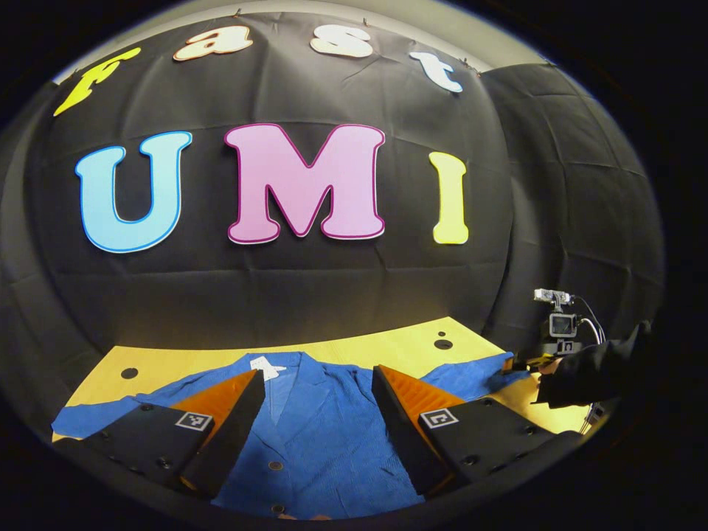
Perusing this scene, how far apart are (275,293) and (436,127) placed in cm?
72.4

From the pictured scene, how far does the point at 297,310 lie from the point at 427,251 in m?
0.397

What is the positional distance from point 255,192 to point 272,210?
0.060 metres

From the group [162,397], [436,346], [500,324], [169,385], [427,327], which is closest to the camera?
[162,397]

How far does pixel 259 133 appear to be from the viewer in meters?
0.421

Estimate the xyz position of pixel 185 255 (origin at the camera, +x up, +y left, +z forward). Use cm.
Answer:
(2.9, 38.1, 43.8)

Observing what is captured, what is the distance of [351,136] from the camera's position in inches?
19.30

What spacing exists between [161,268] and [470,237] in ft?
2.916

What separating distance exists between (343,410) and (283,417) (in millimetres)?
119

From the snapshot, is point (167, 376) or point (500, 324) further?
point (500, 324)

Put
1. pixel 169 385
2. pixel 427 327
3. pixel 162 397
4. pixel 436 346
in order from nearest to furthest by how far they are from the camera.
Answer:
pixel 162 397
pixel 169 385
pixel 436 346
pixel 427 327

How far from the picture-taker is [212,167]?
413mm

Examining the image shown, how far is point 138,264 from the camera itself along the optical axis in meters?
0.391

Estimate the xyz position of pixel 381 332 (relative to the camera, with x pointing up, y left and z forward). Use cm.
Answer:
(-22.6, -8.8, 68.3)

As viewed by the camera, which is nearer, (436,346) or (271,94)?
(271,94)

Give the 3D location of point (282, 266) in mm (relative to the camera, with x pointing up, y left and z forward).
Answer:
(-3, 166, 529)

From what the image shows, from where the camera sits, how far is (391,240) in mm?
593

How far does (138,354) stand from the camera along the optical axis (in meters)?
0.431

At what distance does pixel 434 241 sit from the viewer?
2.115ft

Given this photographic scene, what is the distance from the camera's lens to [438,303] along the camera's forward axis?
2.358ft

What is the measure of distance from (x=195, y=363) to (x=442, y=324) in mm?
757

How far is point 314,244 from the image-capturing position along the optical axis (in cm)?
53.9

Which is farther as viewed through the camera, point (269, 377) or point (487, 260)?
point (487, 260)
